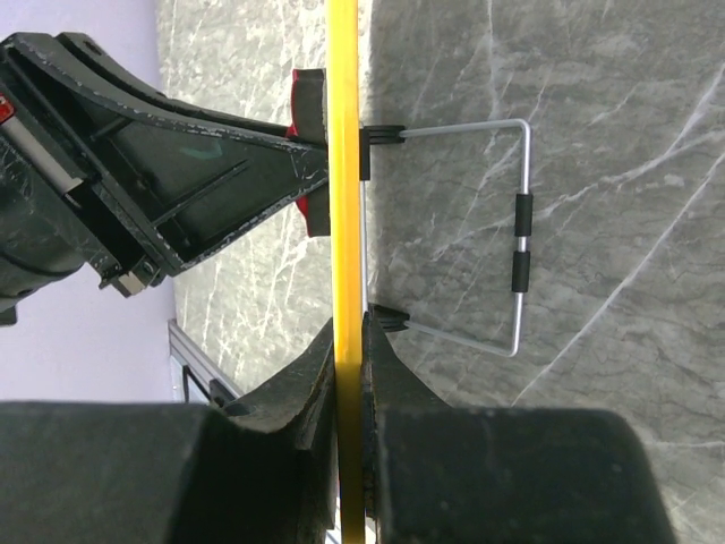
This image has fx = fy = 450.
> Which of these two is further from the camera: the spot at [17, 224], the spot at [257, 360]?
spot at [257, 360]
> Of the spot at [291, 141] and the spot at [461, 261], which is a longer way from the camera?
spot at [461, 261]
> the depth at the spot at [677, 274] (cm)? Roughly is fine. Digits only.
22
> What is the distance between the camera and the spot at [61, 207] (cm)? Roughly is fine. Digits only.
16
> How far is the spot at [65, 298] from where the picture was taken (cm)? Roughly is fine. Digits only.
71
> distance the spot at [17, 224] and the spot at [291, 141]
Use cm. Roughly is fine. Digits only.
11
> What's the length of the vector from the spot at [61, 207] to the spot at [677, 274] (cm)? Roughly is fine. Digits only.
28
